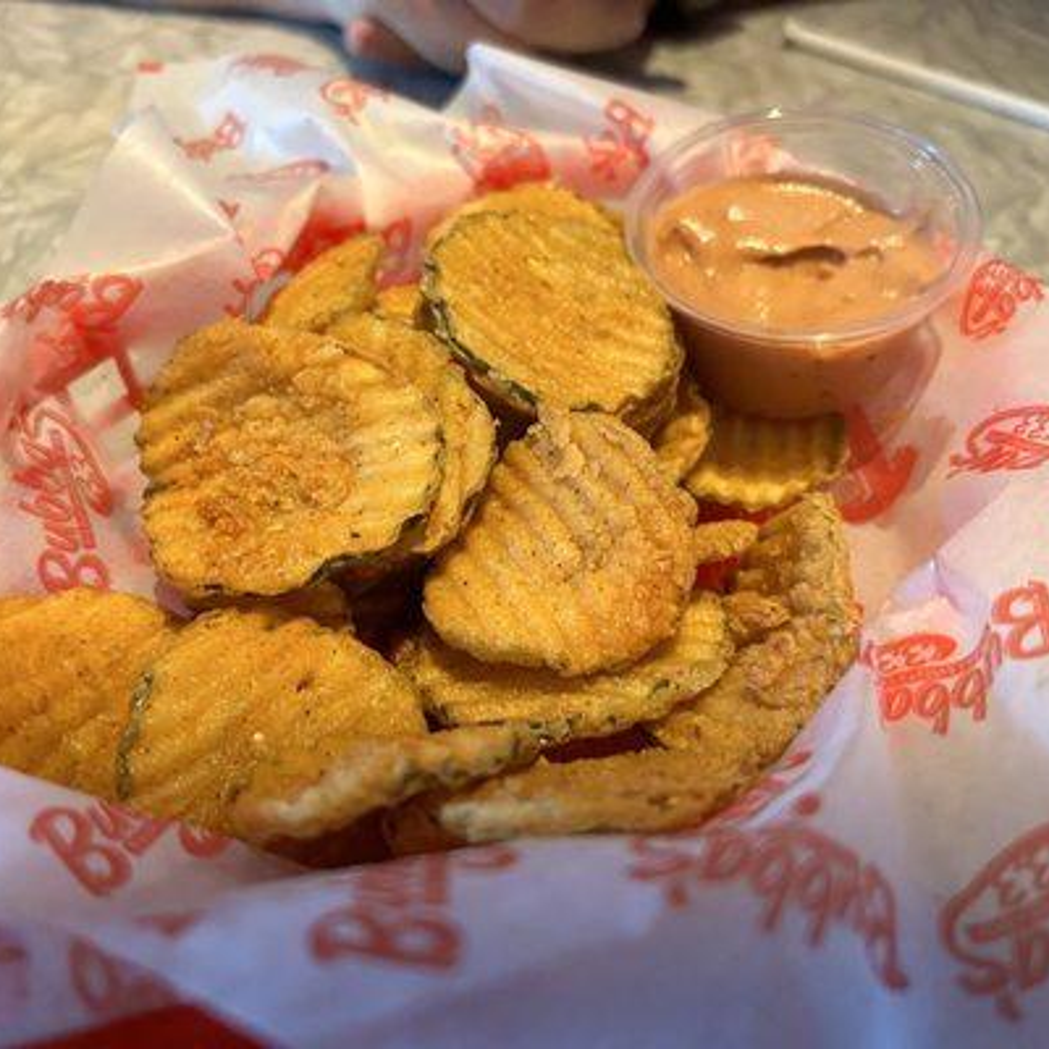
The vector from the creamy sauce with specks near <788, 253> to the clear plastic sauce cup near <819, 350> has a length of 21 millimeters.
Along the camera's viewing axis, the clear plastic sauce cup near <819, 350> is 340 millimeters out.
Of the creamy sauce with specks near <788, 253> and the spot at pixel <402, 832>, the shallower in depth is the spot at pixel <402, 832>.
